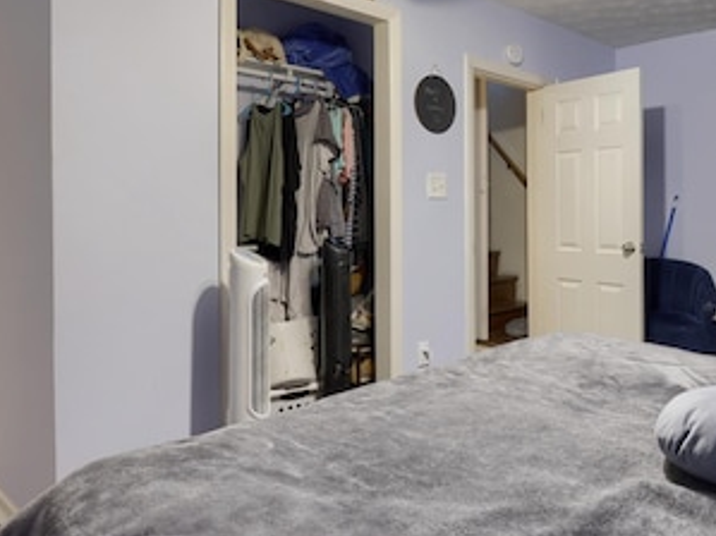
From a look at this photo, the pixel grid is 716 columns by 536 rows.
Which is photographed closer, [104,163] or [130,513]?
[130,513]

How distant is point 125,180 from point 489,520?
5.82ft

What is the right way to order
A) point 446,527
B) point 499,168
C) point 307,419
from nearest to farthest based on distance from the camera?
point 446,527
point 307,419
point 499,168

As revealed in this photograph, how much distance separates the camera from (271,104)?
3053mm

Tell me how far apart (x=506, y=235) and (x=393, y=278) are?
231cm

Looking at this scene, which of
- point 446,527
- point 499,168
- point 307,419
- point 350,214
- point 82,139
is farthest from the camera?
point 499,168

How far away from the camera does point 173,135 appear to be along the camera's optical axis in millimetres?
2263

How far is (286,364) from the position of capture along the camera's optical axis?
299cm

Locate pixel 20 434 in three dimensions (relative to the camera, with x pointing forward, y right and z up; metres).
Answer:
(2.33, -1.05, -0.52)

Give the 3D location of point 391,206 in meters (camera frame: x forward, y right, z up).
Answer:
(2.86, 0.18, 0.29)

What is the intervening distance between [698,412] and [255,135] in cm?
251

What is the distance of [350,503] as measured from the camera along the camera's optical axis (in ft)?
2.80

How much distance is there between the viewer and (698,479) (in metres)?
0.81

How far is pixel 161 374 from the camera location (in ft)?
7.51

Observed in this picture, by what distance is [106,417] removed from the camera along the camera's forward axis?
2.19 metres

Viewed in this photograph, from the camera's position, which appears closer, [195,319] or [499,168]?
[195,319]

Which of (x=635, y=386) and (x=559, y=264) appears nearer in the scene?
(x=635, y=386)

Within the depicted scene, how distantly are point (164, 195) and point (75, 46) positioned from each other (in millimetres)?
523

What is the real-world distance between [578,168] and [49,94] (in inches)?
103

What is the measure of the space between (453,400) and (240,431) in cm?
40

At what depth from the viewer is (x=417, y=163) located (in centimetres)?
295

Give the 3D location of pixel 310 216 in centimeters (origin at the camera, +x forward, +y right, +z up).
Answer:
(299, -19, 26)

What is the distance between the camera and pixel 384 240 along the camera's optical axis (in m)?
2.88
